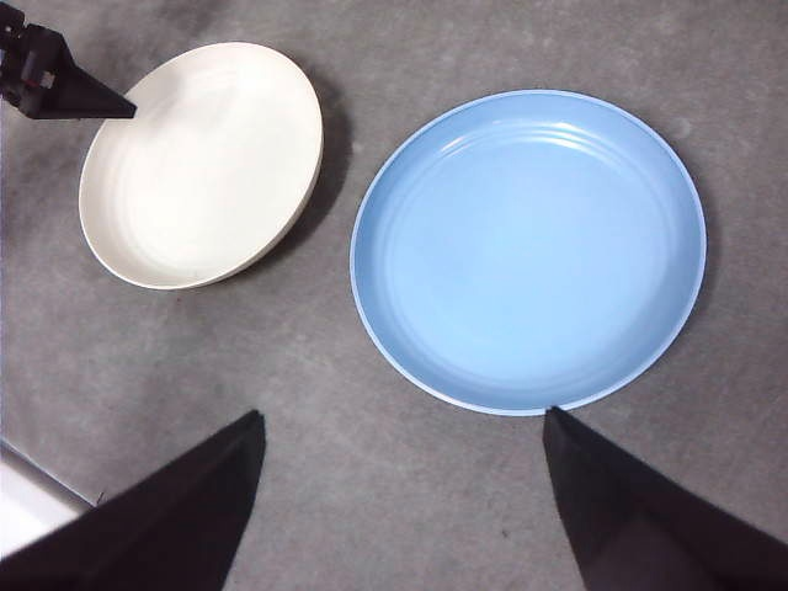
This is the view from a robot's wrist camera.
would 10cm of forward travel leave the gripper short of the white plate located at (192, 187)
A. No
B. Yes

B. Yes

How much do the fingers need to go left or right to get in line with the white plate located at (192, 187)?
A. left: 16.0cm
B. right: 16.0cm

A. left: 16.0cm

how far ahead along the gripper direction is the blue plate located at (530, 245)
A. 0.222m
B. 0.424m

A. 0.222m

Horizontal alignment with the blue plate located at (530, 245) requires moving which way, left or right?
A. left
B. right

B. right

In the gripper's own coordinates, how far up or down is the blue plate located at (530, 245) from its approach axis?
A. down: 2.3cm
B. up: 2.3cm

A. down: 2.3cm

